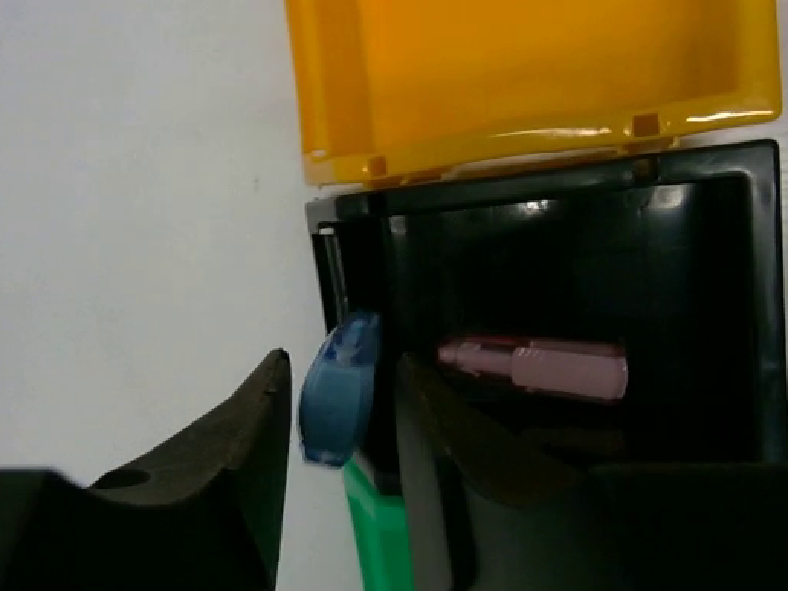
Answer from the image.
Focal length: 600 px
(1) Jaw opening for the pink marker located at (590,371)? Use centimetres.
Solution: 2.4 centimetres.
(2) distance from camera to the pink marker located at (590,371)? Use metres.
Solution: 0.258 metres.
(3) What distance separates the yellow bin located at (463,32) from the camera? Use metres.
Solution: 0.269 metres.
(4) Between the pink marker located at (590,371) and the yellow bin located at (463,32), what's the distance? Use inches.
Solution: 6.3 inches.
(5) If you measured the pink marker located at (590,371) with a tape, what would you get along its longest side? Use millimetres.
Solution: 83 millimetres.
